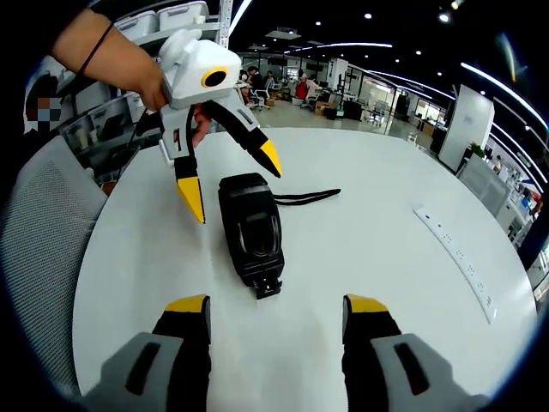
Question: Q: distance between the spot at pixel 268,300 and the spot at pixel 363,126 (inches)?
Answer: The spot at pixel 363,126 lies at a distance from the spot at pixel 268,300 of about 190.5 in.

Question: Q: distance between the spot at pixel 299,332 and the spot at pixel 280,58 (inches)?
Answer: The spot at pixel 280,58 lies at a distance from the spot at pixel 299,332 of about 266.6 in.

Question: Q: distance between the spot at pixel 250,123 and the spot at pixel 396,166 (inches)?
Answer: The spot at pixel 396,166 lies at a distance from the spot at pixel 250,123 of about 17.7 in.

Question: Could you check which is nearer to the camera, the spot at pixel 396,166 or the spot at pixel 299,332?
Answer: Of the spot at pixel 396,166 and the spot at pixel 299,332, the shallower in depth is the spot at pixel 299,332.

